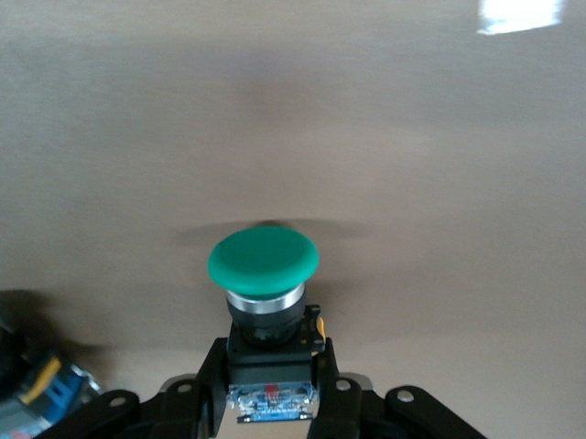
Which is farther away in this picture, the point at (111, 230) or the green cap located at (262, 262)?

Looks like the point at (111, 230).

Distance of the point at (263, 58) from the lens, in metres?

Roughly 0.119 metres.

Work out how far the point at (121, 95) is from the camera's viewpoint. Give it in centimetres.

About 12.2 centimetres from the camera.

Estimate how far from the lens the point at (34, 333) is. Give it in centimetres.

Looks like 16.7 centimetres.

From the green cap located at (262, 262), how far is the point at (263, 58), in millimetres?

I'd say 69 millimetres.

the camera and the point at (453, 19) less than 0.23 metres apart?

yep

